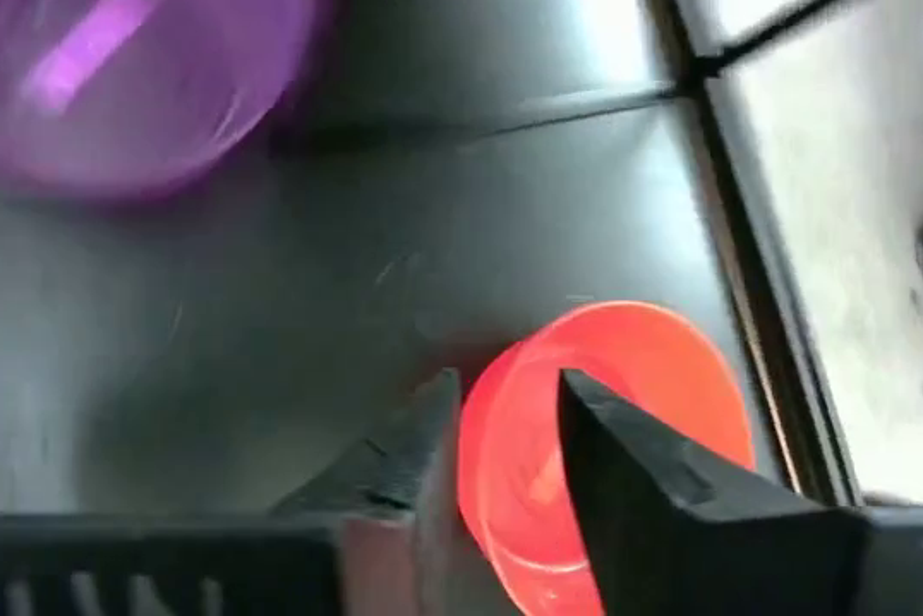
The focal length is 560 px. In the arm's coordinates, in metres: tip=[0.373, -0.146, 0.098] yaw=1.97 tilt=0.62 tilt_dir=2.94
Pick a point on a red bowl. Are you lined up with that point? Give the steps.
Red bowl: at (659, 380)
Where the gripper would land if lowered vertically: (385, 396)
Gap right in the image ≈ 0.100 m
Gap up in the image ≈ 0.006 m
Image right, in the arm's axes = (cos(yaw), sin(yaw)) = (cos(1.97), sin(1.97)) = (-0.389, 0.921)
Image up, in the arm's axes = (-sin(yaw), cos(yaw)) = (-0.921, -0.389)
Move = gap right · image right + gap up · image up = 0.100 · (-0.389, 0.921) + 0.006 · (-0.921, -0.389) = (-0.044, 0.090) m
New position = tip + move = (0.373, -0.146) + (-0.044, 0.090) = (0.329, -0.056) m
Distance to move = √((-0.044)² + 0.090²) = 0.100 m
Lined up (within 0.02 m)? 0.100 ≥ 0.02, so no
